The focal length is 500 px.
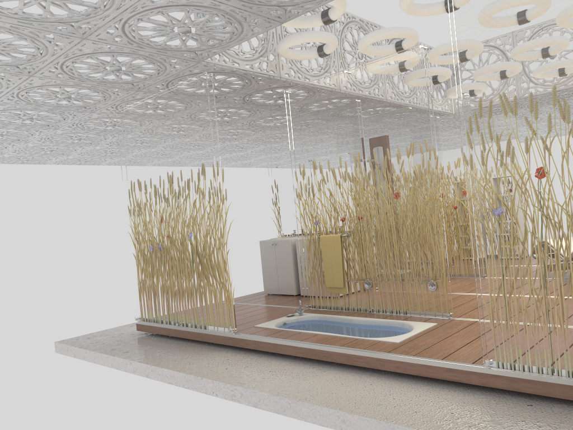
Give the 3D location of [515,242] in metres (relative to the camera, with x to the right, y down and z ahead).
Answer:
(1.39, 0.16, 3.02)

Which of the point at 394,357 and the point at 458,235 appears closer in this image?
the point at 394,357

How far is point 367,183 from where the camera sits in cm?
519

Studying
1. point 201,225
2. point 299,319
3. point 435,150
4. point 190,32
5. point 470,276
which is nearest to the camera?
point 190,32

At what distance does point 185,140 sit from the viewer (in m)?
5.21

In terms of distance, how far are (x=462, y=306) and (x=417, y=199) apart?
4.24 ft

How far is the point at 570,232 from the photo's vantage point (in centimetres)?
281

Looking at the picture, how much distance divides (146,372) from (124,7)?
3.21 metres

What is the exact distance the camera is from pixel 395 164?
4.95 m

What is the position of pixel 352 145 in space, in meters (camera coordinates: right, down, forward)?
(0.71, -0.74, 5.28)

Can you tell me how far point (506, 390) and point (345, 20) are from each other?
565cm

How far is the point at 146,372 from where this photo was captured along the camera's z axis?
4.72 metres

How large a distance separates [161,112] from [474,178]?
3583 millimetres

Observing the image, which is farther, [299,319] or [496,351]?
[299,319]

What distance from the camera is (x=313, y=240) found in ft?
18.8

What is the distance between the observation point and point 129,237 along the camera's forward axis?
20.0 feet

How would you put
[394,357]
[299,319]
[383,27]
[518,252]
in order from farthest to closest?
1. [383,27]
2. [299,319]
3. [394,357]
4. [518,252]

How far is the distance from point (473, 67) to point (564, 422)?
2131 millimetres

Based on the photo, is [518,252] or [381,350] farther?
[381,350]

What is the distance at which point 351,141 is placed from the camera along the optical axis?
5293 millimetres

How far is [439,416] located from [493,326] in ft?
2.18

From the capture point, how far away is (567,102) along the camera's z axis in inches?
110

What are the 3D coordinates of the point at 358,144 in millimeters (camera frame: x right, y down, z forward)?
(759, -747, 5237)
